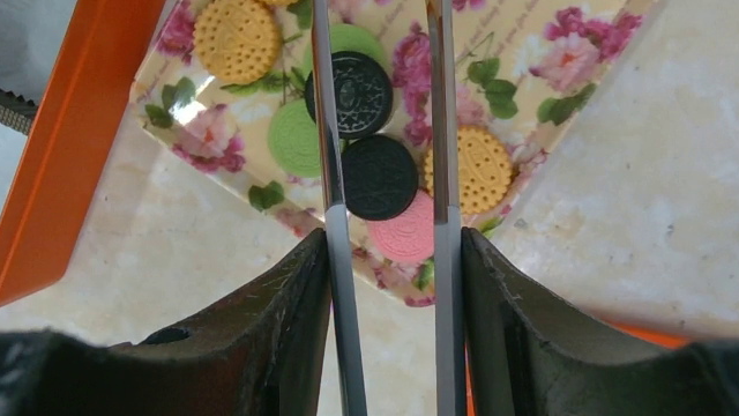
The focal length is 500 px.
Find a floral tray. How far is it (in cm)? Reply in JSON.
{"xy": [552, 1], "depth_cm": 27.1}
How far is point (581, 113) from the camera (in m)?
0.281
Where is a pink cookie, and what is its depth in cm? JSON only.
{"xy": [402, 236], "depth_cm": 28.5}
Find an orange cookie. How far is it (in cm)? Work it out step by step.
Location: (236, 28)
Edges: (194, 39), (281, 39)
Size in pixels = 281 - 194 = 87 px
Actual size ≈ 4.9 cm
Depth = focal length × actual size / size in pixels = 500 × 4.9 / 87 = 28.2 cm
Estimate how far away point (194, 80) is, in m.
0.289
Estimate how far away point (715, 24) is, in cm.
27.1
